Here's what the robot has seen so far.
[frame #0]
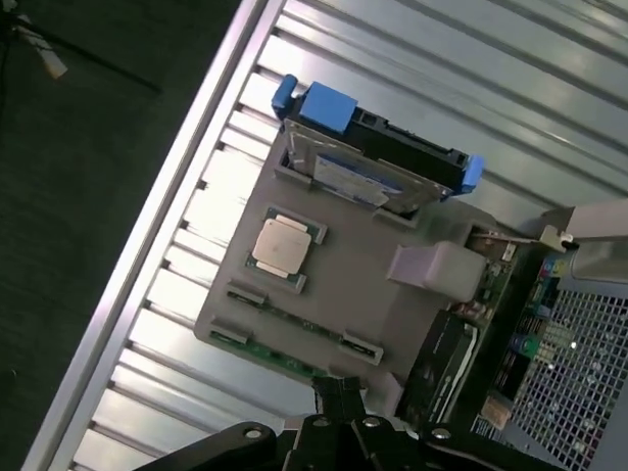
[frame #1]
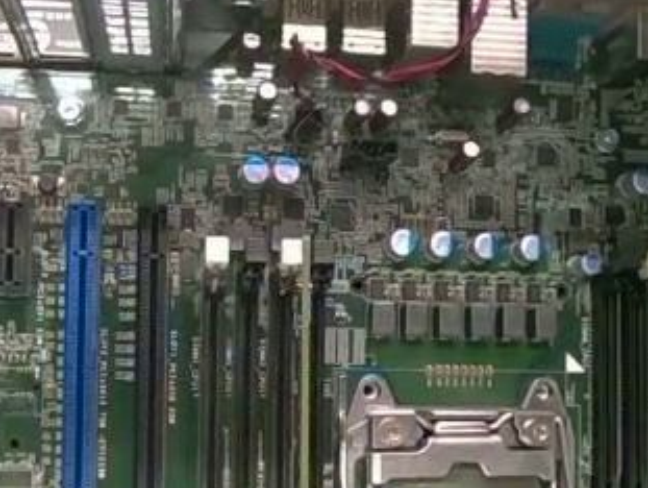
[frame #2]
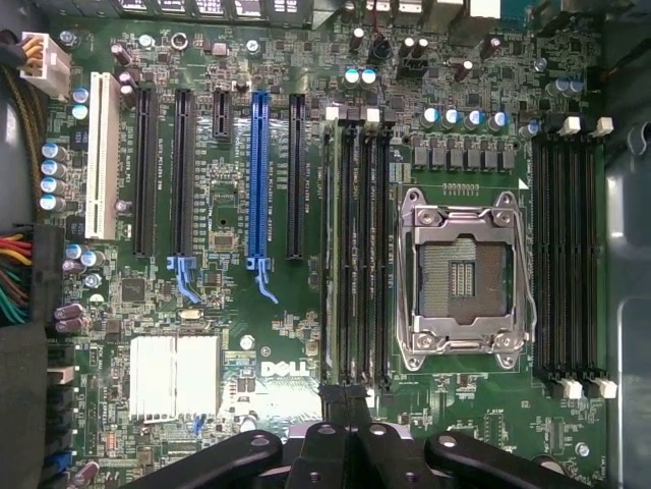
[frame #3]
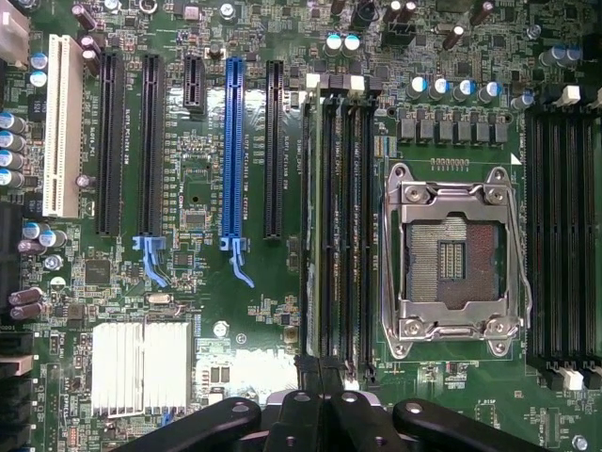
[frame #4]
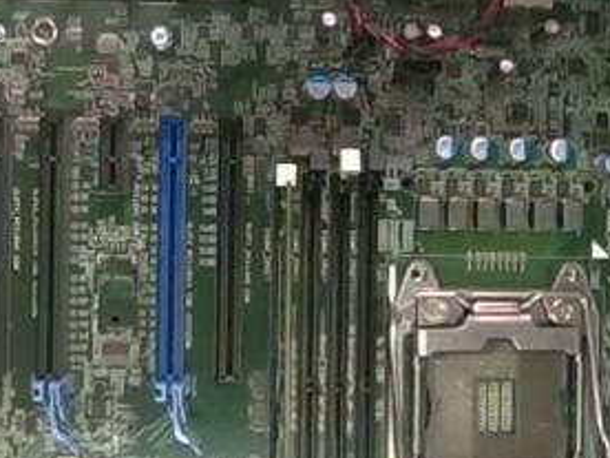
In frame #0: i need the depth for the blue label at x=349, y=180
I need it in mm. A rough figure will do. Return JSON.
{"value_mm": 285}
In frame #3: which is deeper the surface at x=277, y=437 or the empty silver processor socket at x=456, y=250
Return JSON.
{"value": "empty silver processor socket at x=456, y=250"}
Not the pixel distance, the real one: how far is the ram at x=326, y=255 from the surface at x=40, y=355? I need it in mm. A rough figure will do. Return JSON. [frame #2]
{"value_mm": 148}
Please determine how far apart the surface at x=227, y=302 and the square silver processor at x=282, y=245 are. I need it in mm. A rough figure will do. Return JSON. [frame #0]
{"value_mm": 72}
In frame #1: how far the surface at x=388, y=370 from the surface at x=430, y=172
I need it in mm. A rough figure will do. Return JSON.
{"value_mm": 65}
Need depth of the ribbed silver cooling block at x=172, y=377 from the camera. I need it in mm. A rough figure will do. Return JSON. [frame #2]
{"value_mm": 211}
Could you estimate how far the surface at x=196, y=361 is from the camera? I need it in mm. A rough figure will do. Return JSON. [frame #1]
{"value_mm": 247}
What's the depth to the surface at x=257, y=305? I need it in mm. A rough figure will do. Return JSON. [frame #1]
{"value_mm": 250}
